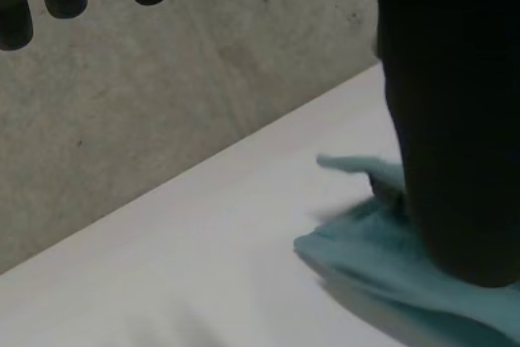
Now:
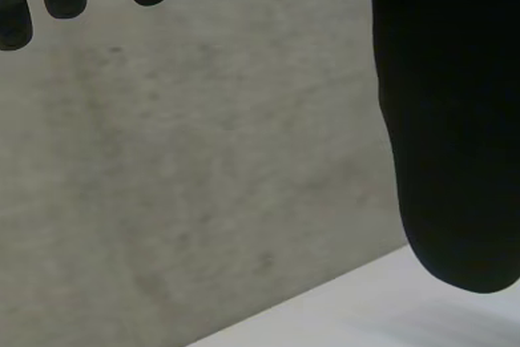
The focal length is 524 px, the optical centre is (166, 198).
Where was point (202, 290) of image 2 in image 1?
[291, 57]
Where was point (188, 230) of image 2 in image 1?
out of view
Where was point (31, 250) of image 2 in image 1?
[109, 29]
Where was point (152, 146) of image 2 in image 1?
out of view
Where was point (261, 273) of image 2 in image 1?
[352, 33]
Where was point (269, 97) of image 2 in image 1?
out of view
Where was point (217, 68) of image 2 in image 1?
out of view
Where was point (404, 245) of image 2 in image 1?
out of view
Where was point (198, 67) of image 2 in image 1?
out of view
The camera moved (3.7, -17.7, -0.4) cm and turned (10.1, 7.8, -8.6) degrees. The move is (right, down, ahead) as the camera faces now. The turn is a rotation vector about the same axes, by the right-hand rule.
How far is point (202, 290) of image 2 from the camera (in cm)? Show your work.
Match in image 1: (291, 57)
Lens distortion: small
Without the rotation = (291, 57) rotated by (-10.1, -7.8, 8.6) degrees = (227, 168)
Disparity in y = 168 - 290 = -122 px
Pixels from centre = 168 - 198 = -30 px
Depth = (focal length * move down - pixels from centre * move ahead) / disparity = (524 * (-17.7) - (-30) * (-0.4)) / (-122) = (-9274.8 - 12) / (-122) = -9286.8 / (-122) = 76.1 cm
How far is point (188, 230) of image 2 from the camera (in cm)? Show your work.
Match in image 1: out of view, so can't triangulate
Depth ~ 74.8 cm
